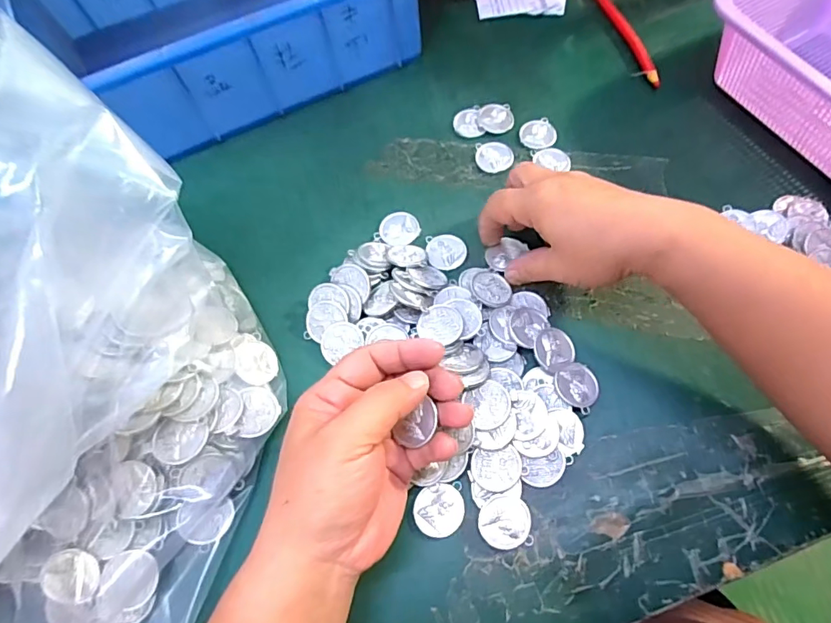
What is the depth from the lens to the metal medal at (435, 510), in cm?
28.5
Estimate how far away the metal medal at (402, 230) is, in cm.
36.4
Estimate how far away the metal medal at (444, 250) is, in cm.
35.5
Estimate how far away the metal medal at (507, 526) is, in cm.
28.0
